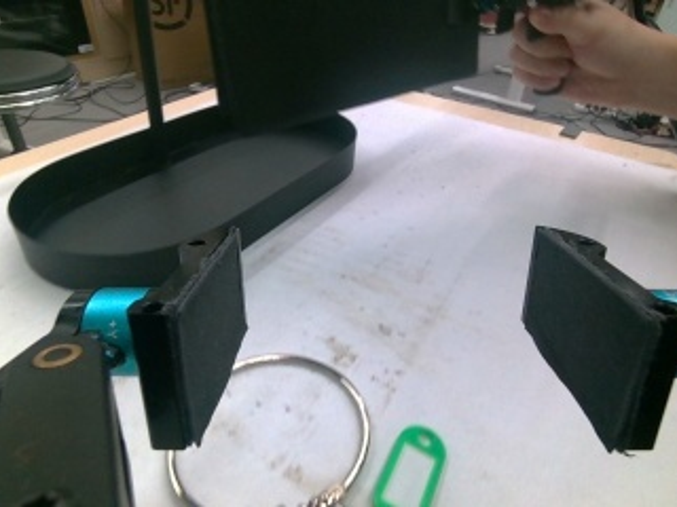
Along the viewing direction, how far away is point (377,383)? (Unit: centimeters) 23.2 centimeters.
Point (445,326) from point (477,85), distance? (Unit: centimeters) 292.2 centimeters.
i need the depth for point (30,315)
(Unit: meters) 0.255 meters.
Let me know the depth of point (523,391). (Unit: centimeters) 23.2 centimeters.
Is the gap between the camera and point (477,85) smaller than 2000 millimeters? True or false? False.
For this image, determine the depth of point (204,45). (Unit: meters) 2.479 meters.
